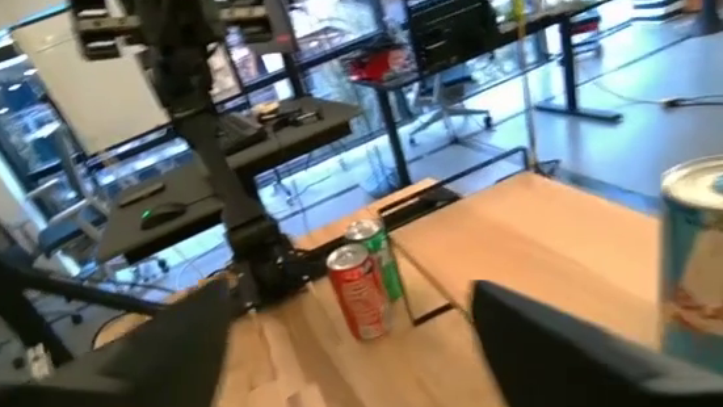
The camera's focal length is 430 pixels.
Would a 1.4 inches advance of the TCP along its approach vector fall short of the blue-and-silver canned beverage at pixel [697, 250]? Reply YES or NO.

YES

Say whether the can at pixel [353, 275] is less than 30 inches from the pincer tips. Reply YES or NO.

YES

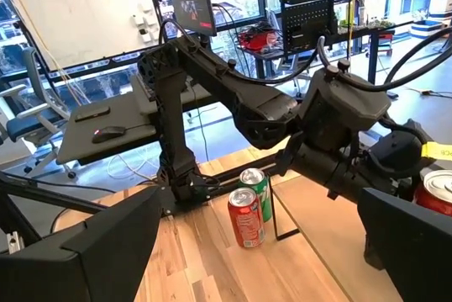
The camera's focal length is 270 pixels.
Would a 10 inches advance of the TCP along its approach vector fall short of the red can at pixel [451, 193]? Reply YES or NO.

NO

